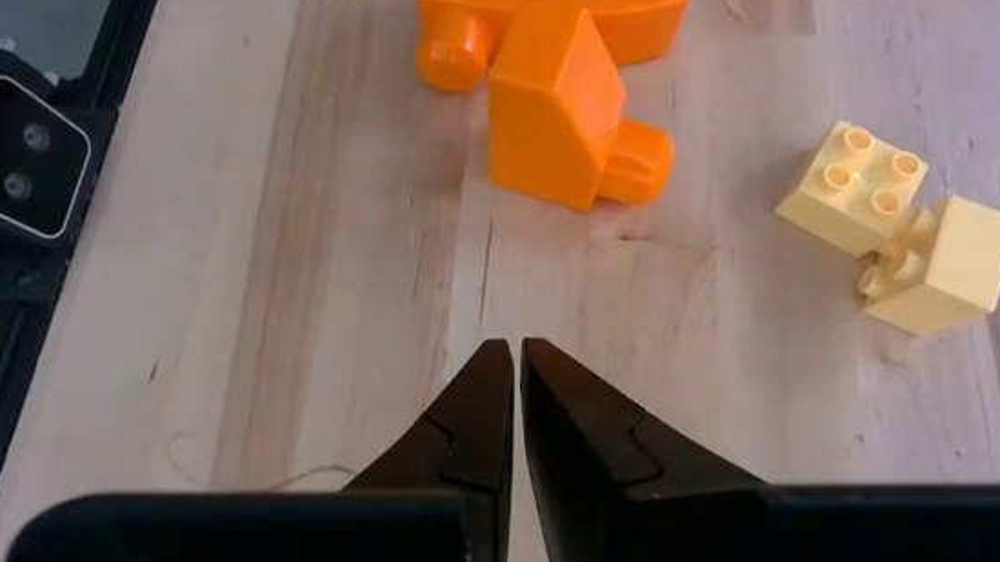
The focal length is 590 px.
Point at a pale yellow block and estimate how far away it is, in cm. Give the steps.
Position in the image: (846, 204)
Opposite edges: (826, 241), (880, 140)
Apparent size = sqrt((880 - 826)**2 + (241 - 140)**2) = 115 px
Actual size ~ 3.6 cm
Depth = focal length * actual size / apparent size = 590 * 3.6 / 115 = 18.5 cm
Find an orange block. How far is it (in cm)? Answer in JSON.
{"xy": [571, 153], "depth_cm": 18.0}
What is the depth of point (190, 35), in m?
0.246
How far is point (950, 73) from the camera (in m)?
0.223
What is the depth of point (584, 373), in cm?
9.0
